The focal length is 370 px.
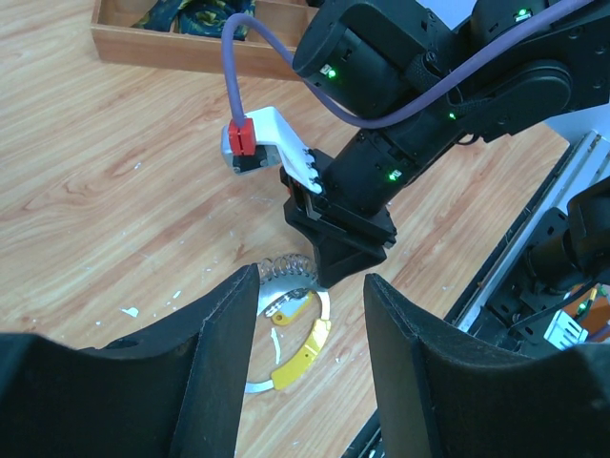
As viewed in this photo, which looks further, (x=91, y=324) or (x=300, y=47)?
(x=91, y=324)

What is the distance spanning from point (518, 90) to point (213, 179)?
311 millimetres

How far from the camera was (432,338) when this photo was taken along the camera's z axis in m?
0.081

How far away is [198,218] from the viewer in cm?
39.4

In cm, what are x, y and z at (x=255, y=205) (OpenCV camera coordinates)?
(-6.1, -3.0, 41.5)

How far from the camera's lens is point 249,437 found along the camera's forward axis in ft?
1.051

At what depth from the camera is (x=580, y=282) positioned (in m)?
0.407

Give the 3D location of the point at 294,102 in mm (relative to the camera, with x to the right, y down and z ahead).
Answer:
(-22, -171, 491)

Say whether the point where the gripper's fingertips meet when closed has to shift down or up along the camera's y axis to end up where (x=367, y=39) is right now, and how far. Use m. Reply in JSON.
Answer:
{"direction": "up", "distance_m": 0.126}

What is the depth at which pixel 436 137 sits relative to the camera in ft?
0.788

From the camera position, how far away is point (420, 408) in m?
0.070

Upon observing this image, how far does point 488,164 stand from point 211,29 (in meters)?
0.411

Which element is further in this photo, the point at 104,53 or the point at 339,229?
the point at 104,53

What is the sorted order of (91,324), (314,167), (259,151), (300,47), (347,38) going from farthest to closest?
(91,324) → (314,167) → (259,151) → (300,47) → (347,38)

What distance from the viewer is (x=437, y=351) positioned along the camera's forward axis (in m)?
0.070

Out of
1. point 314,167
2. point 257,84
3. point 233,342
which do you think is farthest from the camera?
point 257,84

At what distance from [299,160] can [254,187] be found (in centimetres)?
15.6

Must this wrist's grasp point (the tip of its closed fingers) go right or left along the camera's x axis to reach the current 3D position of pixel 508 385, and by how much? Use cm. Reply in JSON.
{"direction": "right", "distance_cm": 2.5}

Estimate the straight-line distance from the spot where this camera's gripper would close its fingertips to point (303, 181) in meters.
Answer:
0.134

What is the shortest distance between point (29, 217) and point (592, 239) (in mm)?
542

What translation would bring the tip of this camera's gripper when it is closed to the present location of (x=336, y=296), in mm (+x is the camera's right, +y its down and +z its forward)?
(28, 48, 243)

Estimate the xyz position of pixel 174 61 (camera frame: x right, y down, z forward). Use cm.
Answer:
(-16.9, -21.2, 45.8)

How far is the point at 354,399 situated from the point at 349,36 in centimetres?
30.6

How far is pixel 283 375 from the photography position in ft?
1.135

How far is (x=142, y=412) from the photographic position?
5.7 cm

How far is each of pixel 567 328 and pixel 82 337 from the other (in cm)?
52.1

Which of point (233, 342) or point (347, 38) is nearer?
point (233, 342)
